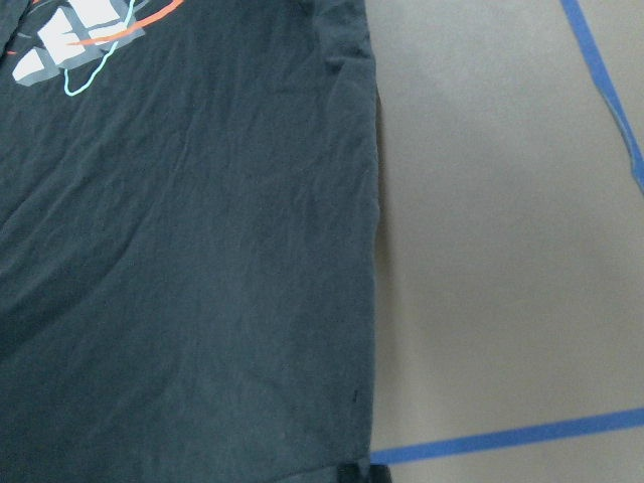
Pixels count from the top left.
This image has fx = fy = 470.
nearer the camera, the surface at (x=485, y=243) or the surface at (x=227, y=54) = surface at (x=485, y=243)
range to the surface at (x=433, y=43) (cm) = 34.5
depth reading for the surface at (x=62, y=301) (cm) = 40.6
